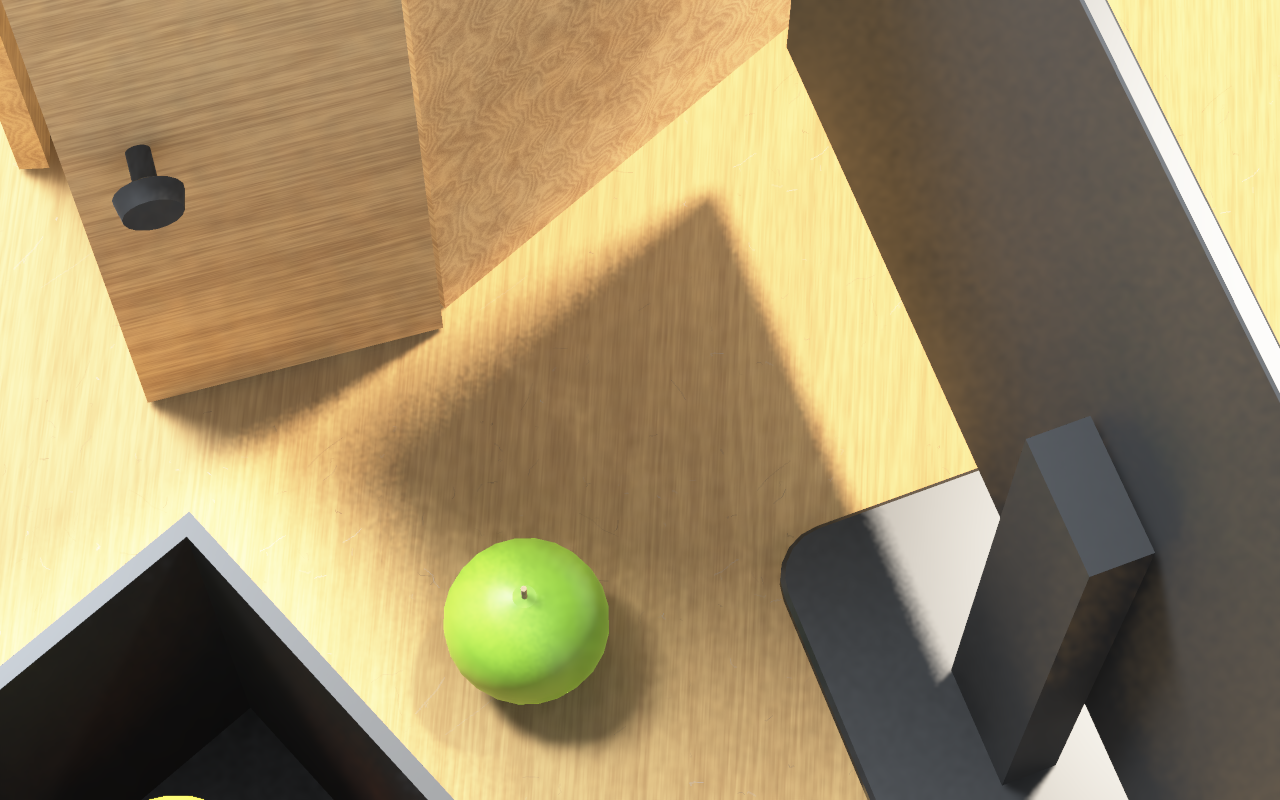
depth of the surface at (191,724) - 4.3 ft
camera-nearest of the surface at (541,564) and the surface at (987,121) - The surface at (987,121)
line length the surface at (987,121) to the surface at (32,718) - 1.4 ft
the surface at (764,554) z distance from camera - 4.6 ft
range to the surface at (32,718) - 3.9 ft
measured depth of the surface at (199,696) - 4.3 ft
